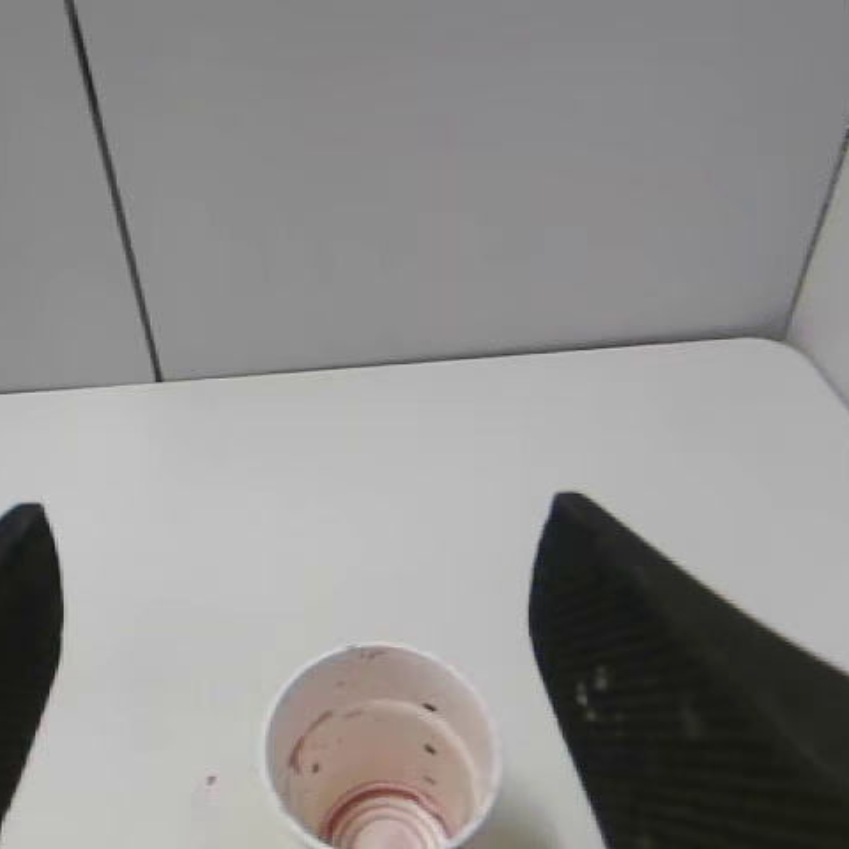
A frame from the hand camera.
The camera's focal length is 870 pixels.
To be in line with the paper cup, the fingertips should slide three centimetres right.
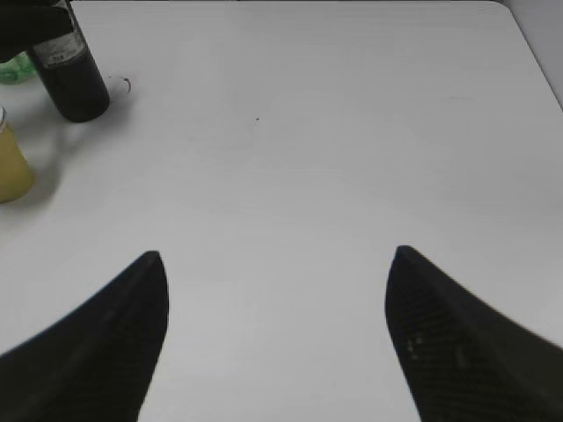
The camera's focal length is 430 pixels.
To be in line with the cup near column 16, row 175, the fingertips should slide twenty-four centimetres left.
